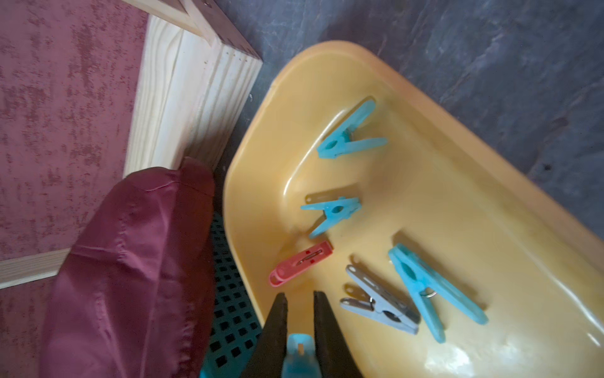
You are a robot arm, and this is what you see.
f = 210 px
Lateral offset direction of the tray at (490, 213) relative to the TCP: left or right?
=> right
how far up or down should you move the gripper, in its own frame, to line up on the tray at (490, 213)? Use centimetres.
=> up: 2.3
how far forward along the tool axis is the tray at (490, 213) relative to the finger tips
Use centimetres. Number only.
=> 3.6
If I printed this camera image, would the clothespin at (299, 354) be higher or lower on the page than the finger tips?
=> lower
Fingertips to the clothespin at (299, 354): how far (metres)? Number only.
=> 0.026
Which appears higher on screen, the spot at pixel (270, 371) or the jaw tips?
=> the jaw tips
